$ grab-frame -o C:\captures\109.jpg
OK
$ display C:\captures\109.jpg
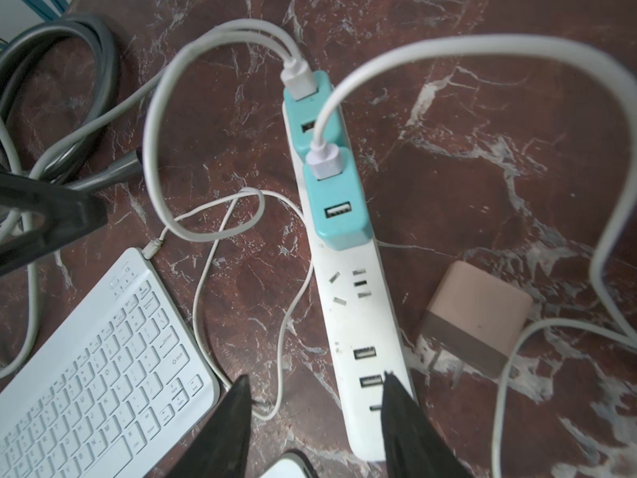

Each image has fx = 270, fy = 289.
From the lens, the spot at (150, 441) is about 21 centimeters away.
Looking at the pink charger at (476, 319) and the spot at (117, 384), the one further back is the spot at (117, 384).
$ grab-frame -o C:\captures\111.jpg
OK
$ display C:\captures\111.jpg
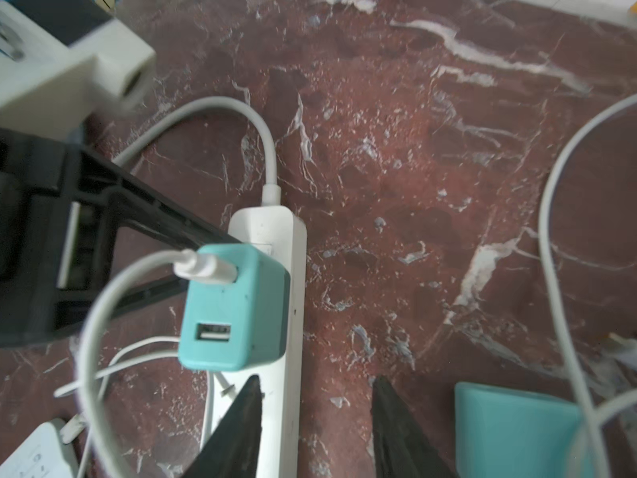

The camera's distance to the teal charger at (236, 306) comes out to 9 centimeters.
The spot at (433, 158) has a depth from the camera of 16 centimeters.
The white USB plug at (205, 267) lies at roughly 8 centimeters from the camera.
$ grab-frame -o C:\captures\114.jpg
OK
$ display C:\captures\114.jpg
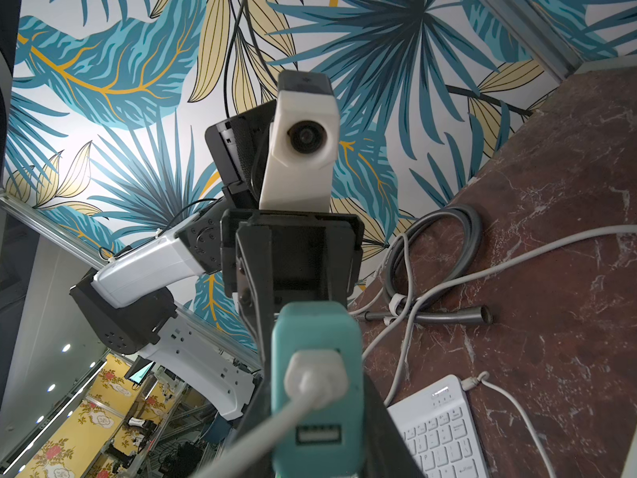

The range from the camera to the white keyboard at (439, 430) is 31 centimeters.
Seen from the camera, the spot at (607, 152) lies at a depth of 32 centimeters.
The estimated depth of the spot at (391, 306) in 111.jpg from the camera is 15 centimeters.
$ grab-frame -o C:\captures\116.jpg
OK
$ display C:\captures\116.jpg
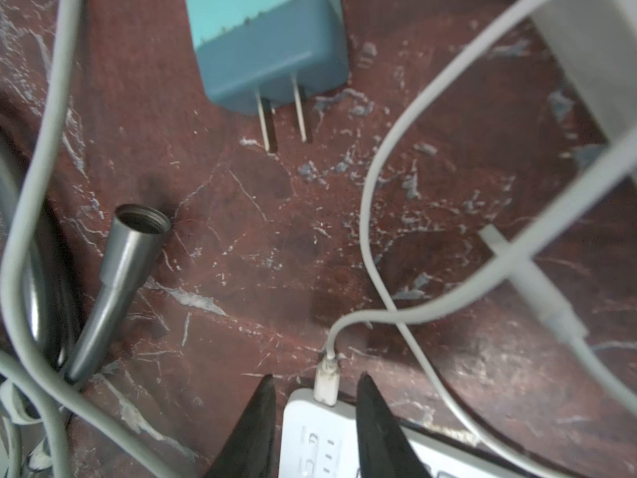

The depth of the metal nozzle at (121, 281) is 12 centimeters.
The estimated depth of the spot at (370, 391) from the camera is 8 centimeters.
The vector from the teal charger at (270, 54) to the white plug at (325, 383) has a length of 11 centimeters.
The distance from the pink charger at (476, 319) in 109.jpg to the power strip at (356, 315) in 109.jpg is 6 centimeters.
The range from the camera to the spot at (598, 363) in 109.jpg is 15 centimeters.
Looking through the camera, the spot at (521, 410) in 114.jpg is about 25 centimeters away.
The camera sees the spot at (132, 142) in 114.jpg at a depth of 63 centimeters.
